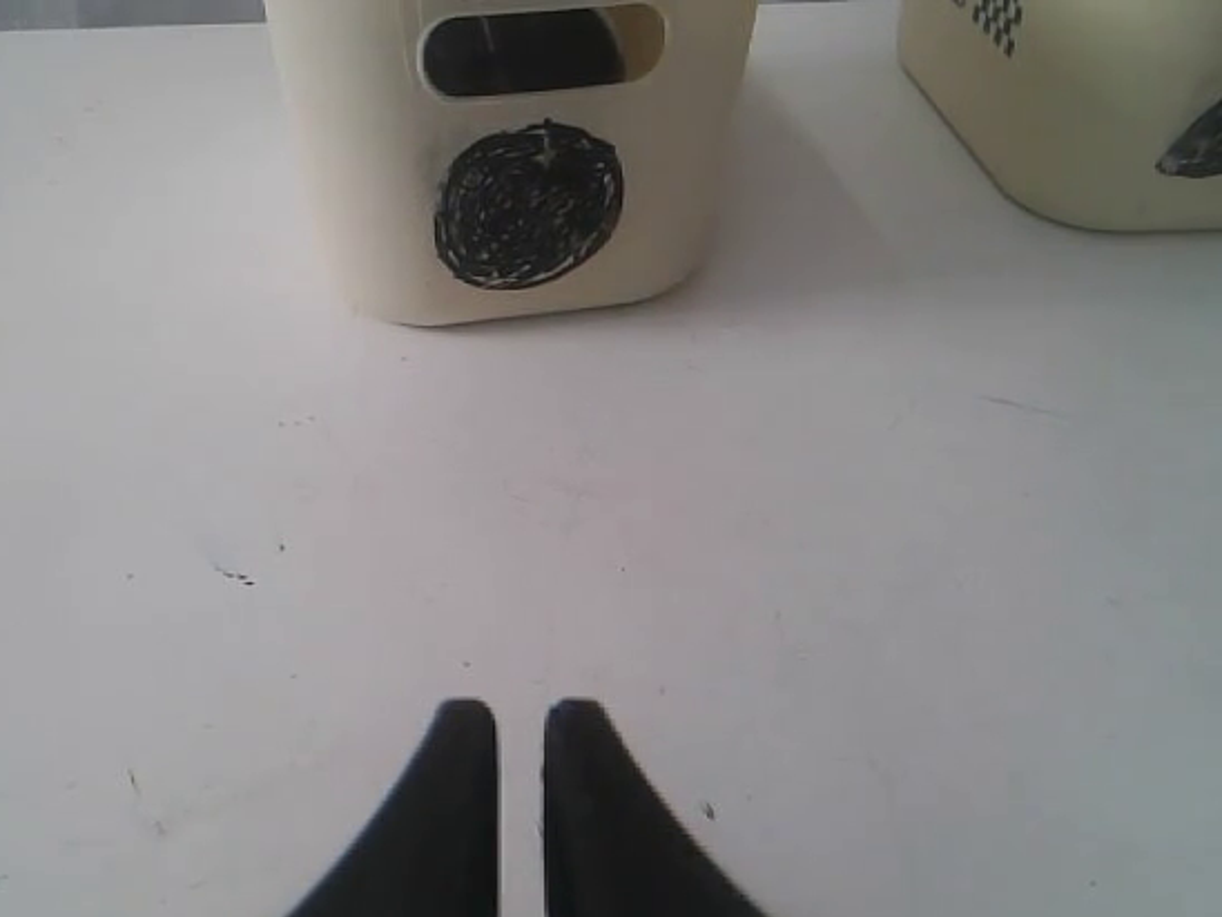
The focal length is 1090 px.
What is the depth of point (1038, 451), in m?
0.363
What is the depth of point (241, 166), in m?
0.520
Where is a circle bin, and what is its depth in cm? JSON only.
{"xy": [687, 157], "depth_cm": 37.7}
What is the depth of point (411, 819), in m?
0.091
